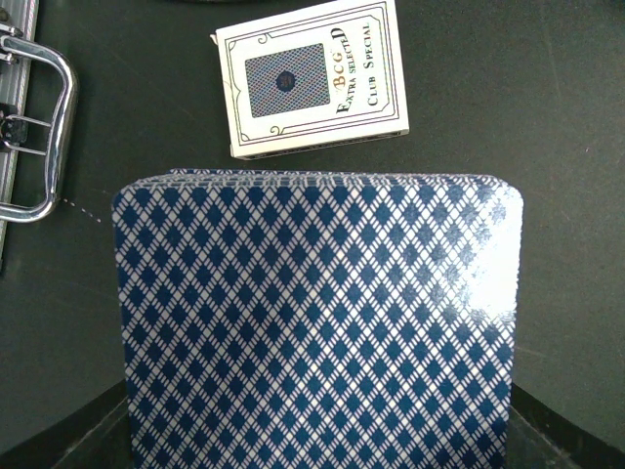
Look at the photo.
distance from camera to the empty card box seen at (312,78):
18.4 centimeters.
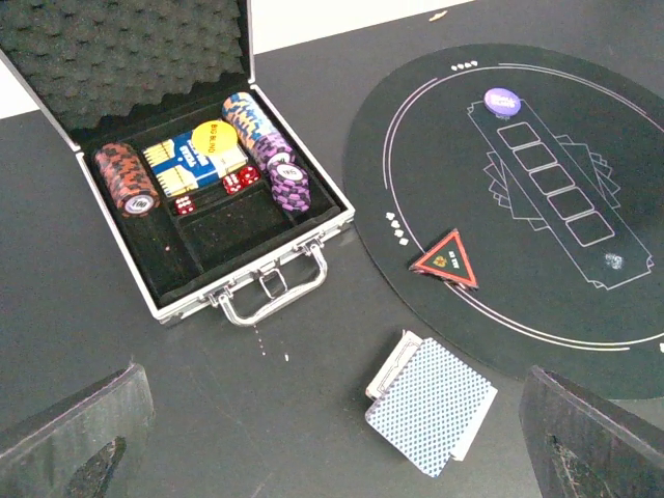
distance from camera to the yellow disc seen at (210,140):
43.3 centimeters.
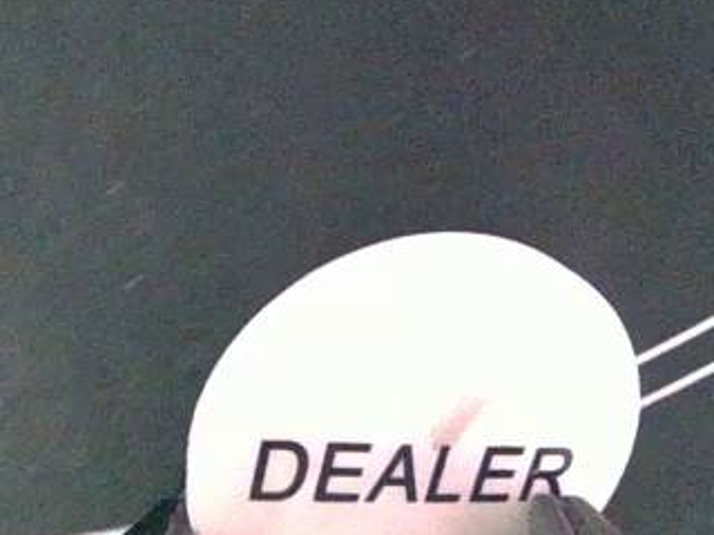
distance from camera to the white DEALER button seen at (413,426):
8.8 centimeters.
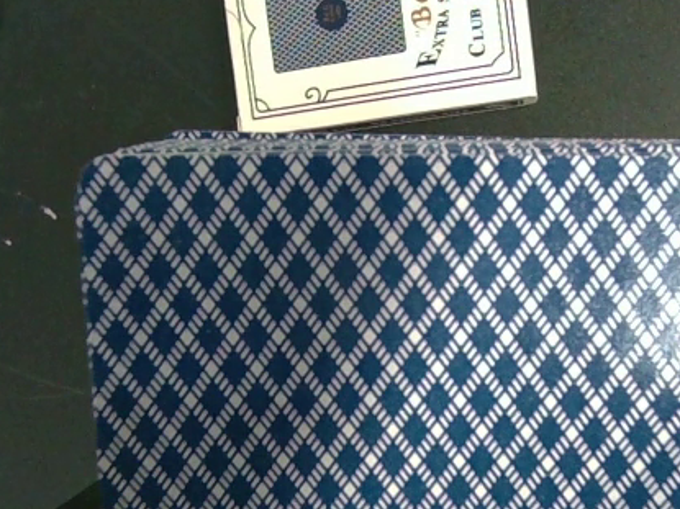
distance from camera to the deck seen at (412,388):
6.4 centimeters.
